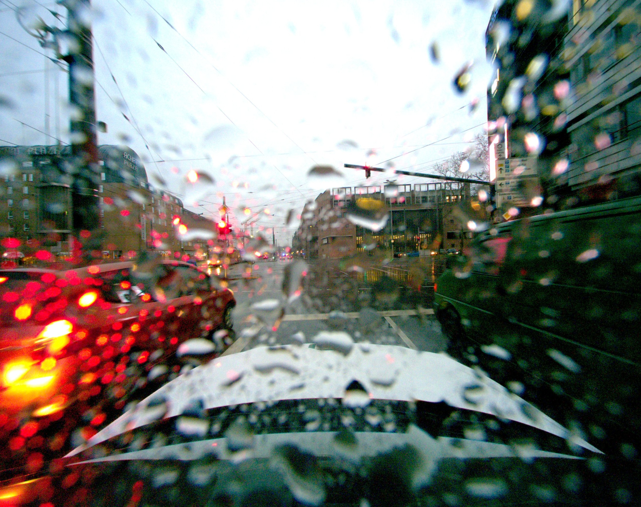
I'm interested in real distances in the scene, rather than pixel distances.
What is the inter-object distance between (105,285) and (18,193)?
85.1 metres

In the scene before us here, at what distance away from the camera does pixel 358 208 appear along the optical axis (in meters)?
68.3

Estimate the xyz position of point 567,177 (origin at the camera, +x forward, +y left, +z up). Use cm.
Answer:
(1268, -1283, 389)

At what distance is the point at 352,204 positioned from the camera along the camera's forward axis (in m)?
69.6

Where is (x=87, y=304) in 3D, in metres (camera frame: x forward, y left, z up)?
(2.15, 2.13, -0.46)

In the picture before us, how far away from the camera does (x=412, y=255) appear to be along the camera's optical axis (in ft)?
160

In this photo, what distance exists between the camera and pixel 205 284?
4.18 metres

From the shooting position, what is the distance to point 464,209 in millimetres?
15197

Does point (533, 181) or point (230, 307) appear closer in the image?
point (230, 307)

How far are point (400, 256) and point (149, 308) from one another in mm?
43724

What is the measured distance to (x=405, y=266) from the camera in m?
43.1

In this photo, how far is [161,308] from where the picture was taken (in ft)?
9.72

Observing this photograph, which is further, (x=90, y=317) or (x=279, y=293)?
(x=279, y=293)

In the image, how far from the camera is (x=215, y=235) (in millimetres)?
12483

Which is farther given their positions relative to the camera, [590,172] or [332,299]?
[590,172]

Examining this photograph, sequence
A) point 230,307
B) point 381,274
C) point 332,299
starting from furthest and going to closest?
point 381,274, point 332,299, point 230,307

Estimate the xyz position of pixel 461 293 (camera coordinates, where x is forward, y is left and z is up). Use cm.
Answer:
(332, -189, -57)

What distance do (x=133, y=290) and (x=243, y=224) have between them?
1061 cm

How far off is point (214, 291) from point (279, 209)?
949cm

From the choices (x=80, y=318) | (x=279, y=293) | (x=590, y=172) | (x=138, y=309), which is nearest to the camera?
(x=80, y=318)

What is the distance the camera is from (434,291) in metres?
4.18

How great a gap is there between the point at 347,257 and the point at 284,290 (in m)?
59.2

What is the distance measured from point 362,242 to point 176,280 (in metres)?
65.9
